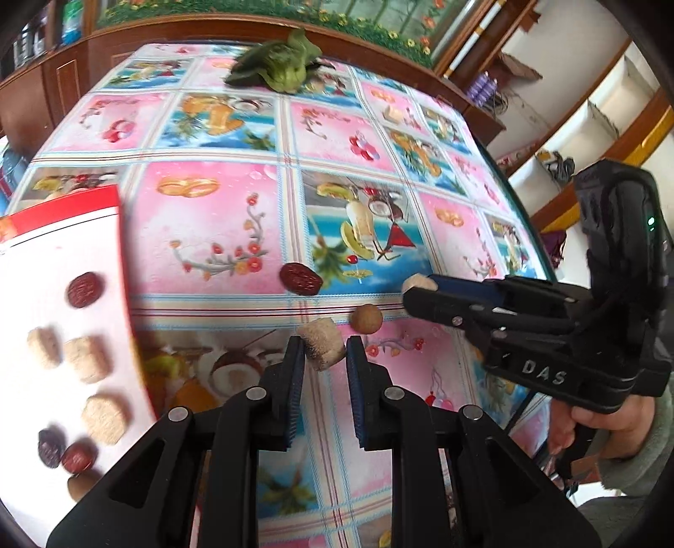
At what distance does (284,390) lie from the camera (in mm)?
80

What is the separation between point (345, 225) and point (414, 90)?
19.77 inches

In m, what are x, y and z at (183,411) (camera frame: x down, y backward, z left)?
(0.042, -0.064, 0.044)

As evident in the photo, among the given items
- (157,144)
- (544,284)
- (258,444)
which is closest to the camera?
(258,444)

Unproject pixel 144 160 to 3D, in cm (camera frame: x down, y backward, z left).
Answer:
(-10.7, -17.8, 16.5)

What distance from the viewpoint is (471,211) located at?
327 mm

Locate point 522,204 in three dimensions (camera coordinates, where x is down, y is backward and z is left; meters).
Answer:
(-0.161, -0.439, -0.443)

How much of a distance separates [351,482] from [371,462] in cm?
2.0

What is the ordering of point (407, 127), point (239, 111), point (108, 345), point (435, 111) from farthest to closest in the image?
point (435, 111) → point (407, 127) → point (239, 111) → point (108, 345)

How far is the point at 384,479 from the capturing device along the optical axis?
0.449 ft

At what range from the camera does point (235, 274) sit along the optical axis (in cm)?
16.9

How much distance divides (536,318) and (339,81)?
47.0 cm

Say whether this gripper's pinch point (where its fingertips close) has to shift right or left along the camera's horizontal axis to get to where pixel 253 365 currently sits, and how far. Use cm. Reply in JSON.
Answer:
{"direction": "left", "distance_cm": 4.3}

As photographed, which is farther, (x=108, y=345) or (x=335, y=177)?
(x=335, y=177)

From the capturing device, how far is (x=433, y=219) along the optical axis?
277mm

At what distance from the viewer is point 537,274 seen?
0.349 m

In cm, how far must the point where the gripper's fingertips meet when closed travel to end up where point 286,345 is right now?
3.9

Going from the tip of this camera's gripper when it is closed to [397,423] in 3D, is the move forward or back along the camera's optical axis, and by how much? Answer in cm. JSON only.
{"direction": "back", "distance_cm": 6.3}

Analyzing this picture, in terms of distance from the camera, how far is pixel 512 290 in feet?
0.460

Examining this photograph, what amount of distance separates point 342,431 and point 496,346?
0.361 feet

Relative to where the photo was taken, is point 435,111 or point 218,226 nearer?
point 218,226

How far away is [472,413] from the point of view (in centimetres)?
6.3

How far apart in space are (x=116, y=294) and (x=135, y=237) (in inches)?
1.85

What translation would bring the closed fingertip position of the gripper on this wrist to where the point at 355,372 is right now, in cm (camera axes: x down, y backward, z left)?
(0.1, 3.9, -1.2)

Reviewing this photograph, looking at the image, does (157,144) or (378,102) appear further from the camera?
(378,102)

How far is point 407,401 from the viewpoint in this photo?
0.073m

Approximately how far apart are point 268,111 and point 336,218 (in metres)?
0.177
